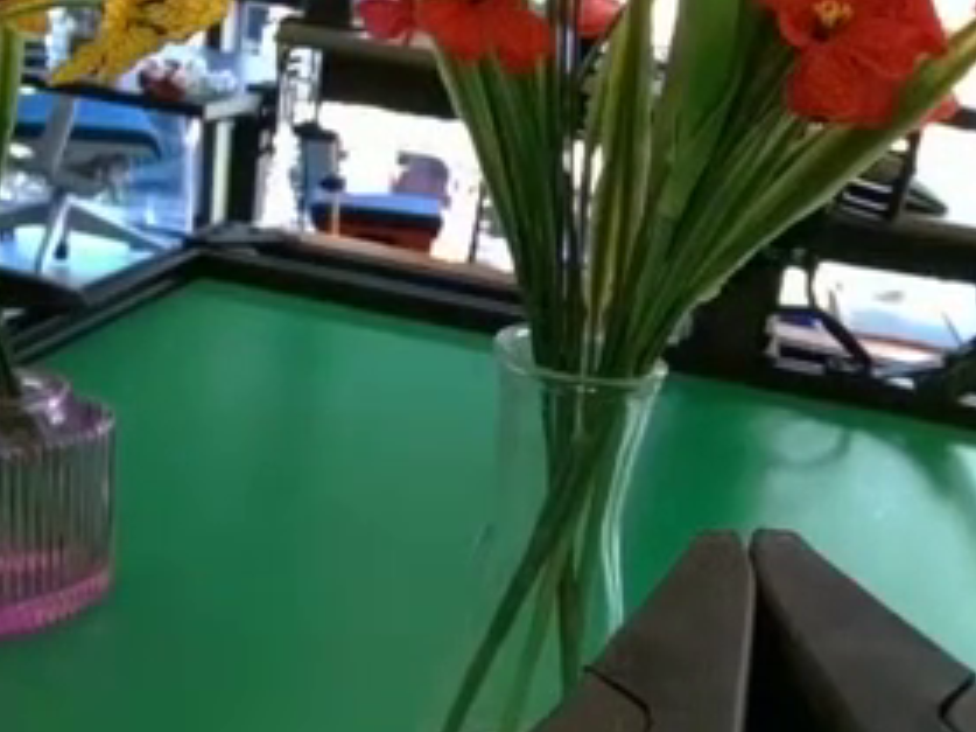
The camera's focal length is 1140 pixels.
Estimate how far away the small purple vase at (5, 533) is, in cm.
38.0
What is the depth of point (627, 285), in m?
0.28
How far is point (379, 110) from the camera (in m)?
1.09
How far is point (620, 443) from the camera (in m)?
0.30
